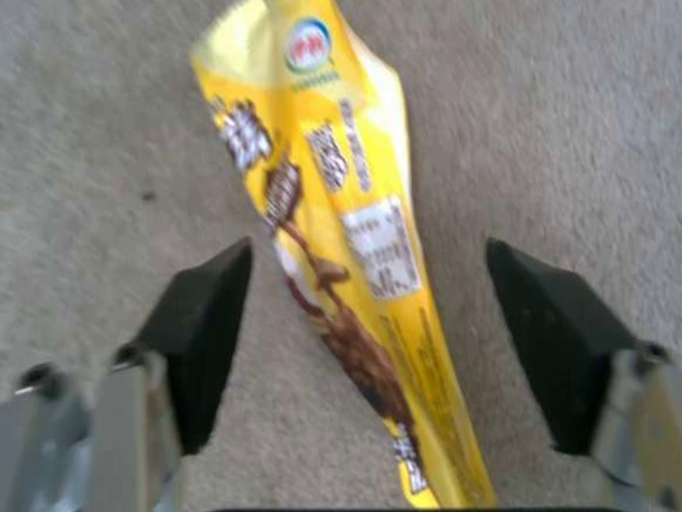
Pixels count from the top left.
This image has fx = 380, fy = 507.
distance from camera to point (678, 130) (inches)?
7.4 in or so.
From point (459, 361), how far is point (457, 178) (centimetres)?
6.7 cm or so.
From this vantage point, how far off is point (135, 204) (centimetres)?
18.3 cm or so.
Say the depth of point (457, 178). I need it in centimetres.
Around 18.4 cm.
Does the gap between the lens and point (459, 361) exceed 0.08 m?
Yes.
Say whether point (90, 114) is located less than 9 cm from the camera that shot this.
No.
